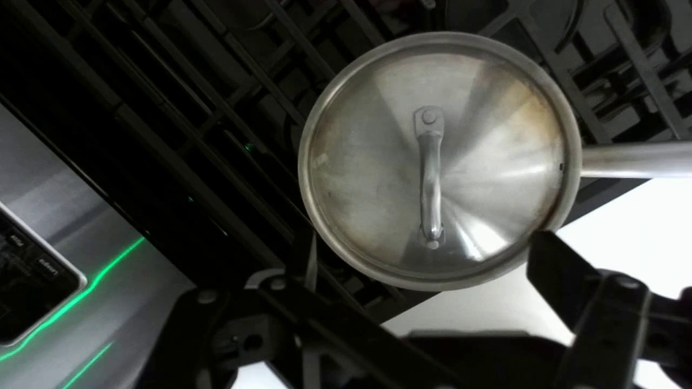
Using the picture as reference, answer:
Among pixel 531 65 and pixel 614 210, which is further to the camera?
pixel 614 210

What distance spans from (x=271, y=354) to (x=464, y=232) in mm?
196

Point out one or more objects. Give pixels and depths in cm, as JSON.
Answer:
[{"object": "silver lid", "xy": [367, 179], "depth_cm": 28.6}]

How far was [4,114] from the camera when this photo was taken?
38.1 cm

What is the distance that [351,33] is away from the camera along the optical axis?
1.158ft

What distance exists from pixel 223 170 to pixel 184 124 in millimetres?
61

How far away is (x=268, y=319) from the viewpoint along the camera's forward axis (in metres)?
0.11

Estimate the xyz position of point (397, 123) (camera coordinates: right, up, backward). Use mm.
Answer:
(33, 49, -269)

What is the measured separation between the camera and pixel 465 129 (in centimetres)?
26.4

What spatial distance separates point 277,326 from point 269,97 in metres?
0.31

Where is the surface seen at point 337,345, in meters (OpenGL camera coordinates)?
(-0.002, -0.032, -0.084)

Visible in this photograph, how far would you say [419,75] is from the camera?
256mm

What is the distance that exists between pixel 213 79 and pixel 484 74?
261 millimetres

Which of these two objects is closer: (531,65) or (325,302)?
(325,302)

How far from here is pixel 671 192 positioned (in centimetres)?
35.9

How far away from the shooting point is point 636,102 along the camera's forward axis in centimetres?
35.6

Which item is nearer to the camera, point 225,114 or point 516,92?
point 516,92

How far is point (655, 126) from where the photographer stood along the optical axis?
1.161 ft
